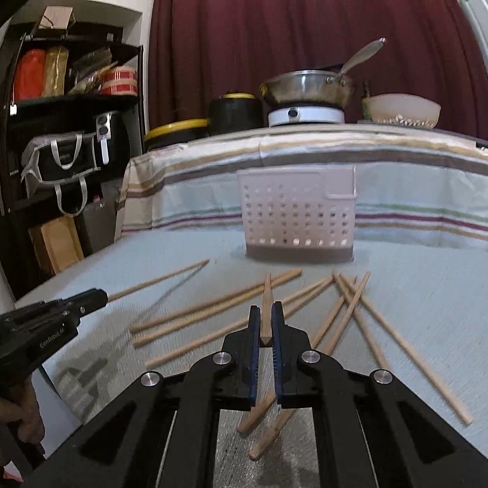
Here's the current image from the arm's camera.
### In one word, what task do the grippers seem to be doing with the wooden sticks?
Collecting

### The pale perforated utensil holder located at <296, 212> — how wide is it in reality?
17.9 cm

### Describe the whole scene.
A black gripper reaches over a table with a pale cover, where several thin wooden sticks lie scattered in front of a light-coloured basket full of holes. Another gripper at the left holds a similar stick. Behind them are a striped cloth, a metal pan, a white bowl, dark red curtains and a black shelf holding bags and packages.

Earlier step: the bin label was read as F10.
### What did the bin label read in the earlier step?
The bin label read F10.

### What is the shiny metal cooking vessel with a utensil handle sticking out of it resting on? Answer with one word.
Burner

